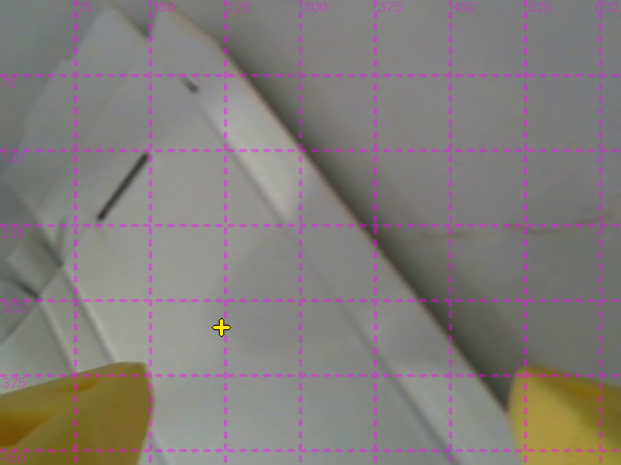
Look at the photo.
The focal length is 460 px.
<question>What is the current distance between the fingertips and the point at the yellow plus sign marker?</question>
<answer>12.5 centimetres</answer>
